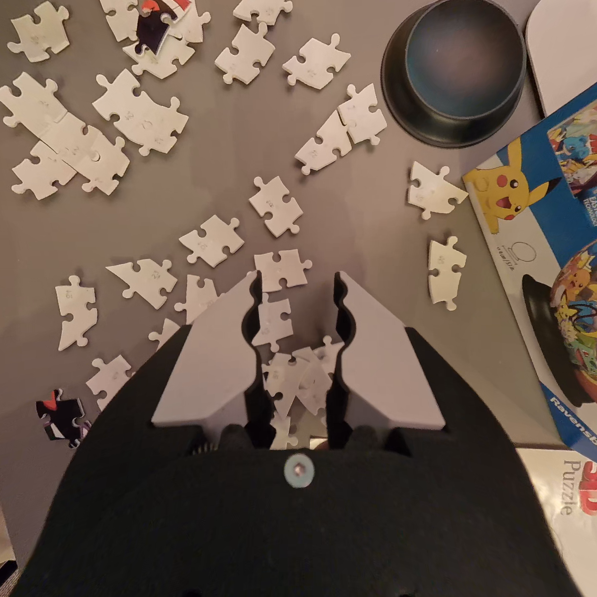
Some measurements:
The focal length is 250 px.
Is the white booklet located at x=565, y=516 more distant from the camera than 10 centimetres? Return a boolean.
True
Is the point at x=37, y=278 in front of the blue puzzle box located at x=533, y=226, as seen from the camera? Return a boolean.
False
